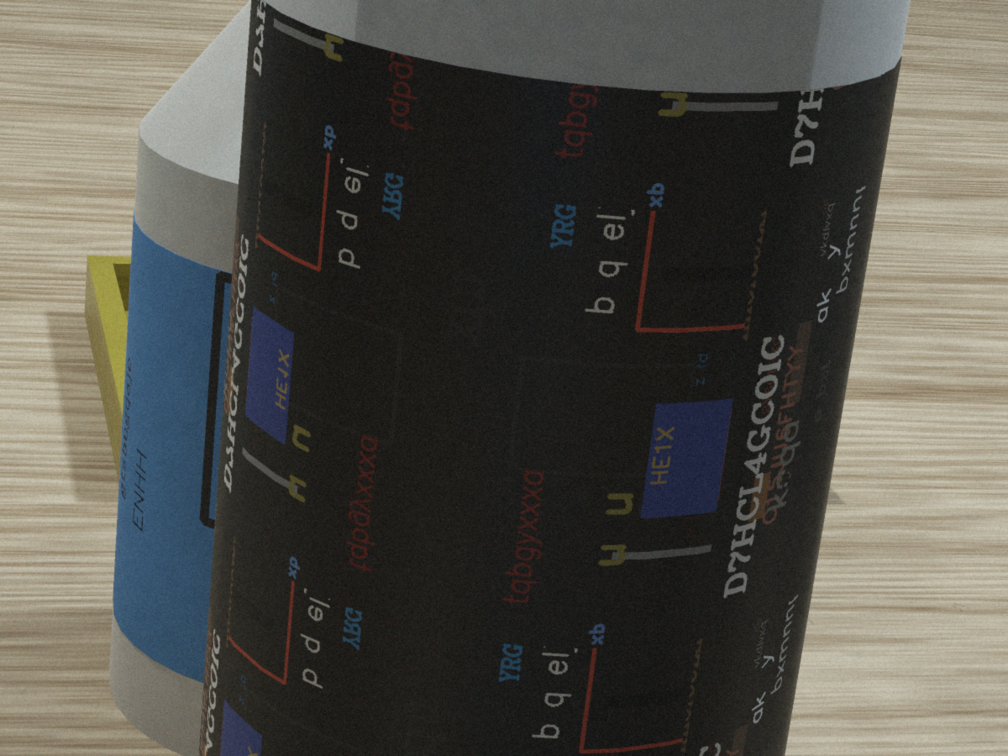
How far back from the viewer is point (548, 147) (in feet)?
0.796

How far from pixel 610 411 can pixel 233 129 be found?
0.441 ft

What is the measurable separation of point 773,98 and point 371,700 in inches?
3.23

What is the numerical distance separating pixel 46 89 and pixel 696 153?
1.974 ft

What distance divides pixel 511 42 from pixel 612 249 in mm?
24

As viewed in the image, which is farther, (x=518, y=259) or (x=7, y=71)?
(x=7, y=71)

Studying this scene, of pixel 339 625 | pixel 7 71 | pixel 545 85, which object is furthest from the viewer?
pixel 7 71

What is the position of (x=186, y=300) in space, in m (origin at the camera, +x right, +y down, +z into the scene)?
(-0.051, -0.012, 0.376)

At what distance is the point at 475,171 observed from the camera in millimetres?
245

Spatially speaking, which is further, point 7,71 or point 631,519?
point 7,71

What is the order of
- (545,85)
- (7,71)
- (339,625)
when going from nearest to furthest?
(545,85), (339,625), (7,71)

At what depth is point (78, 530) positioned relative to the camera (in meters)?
0.481

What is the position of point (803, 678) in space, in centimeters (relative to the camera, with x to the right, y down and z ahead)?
(5.8, 5.8, 45.3)

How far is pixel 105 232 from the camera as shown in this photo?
670mm

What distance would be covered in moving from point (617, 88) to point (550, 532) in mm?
50

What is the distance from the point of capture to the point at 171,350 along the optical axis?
1.249 feet

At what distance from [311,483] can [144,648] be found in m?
0.146

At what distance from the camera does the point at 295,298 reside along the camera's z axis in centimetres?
26.2

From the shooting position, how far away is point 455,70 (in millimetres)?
242

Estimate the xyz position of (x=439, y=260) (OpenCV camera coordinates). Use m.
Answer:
(-0.007, -0.012, 0.249)

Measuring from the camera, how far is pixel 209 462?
0.381 m

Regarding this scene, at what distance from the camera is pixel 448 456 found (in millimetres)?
256
